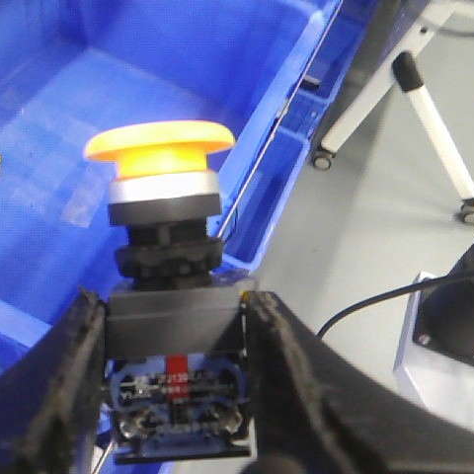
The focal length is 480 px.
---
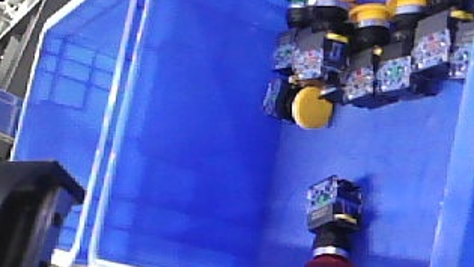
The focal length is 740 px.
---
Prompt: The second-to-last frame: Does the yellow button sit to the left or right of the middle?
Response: left

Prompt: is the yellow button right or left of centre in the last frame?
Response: right

